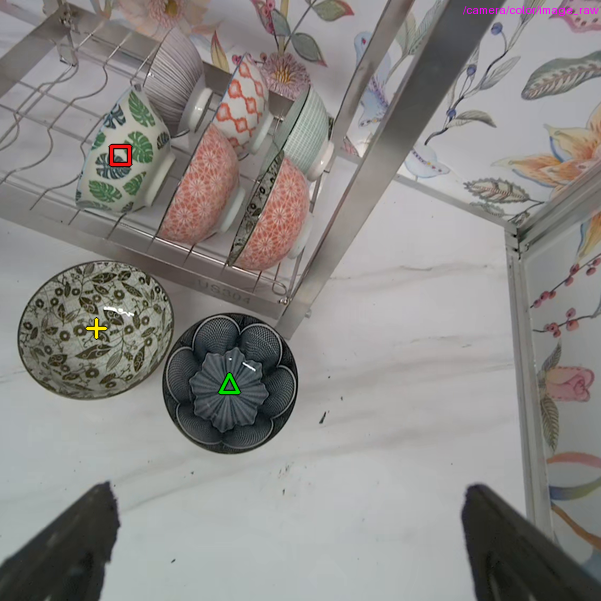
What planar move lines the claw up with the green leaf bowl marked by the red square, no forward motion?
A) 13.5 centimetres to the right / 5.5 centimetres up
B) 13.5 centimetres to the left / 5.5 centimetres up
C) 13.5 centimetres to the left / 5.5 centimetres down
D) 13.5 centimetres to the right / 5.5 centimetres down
B) 13.5 centimetres to the left / 5.5 centimetres up
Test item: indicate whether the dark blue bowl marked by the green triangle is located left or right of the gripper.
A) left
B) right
A) left
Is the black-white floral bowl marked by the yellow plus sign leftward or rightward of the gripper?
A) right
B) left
B) left
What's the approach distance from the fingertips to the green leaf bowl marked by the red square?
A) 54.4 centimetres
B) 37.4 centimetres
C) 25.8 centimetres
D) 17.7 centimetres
C) 25.8 centimetres
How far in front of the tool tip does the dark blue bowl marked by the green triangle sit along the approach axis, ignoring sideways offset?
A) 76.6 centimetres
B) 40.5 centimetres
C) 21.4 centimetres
C) 21.4 centimetres
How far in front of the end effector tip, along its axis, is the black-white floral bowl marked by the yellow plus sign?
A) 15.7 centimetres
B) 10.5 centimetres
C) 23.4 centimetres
C) 23.4 centimetres
